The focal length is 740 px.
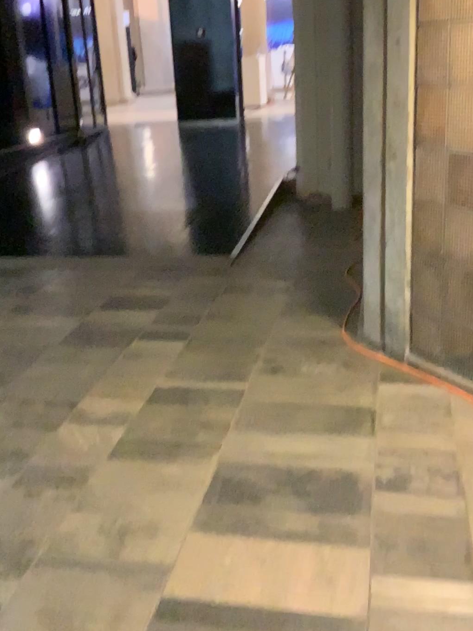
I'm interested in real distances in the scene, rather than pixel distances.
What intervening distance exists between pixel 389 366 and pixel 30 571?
1943 millimetres

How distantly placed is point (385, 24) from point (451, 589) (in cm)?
233

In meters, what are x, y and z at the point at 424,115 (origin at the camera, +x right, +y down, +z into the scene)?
(0.82, -0.88, 3.24)

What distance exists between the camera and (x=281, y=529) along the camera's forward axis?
2.50 metres

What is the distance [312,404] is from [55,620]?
155 cm

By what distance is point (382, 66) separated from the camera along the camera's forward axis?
3.37 metres

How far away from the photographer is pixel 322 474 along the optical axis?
2821 mm

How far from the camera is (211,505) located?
8.64 feet

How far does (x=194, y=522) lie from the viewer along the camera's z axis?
2.54m

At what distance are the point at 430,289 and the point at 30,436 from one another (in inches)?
75.0

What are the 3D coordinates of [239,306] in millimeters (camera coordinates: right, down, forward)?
(18, -55, 4712)

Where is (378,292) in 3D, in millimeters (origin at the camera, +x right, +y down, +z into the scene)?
(714, -114, 3752)

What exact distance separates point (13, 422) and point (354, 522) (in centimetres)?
160

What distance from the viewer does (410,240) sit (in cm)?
341

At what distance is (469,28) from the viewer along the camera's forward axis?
288 cm

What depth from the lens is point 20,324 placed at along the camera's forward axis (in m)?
4.43

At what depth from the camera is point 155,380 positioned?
361cm

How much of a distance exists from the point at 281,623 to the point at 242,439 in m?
1.04
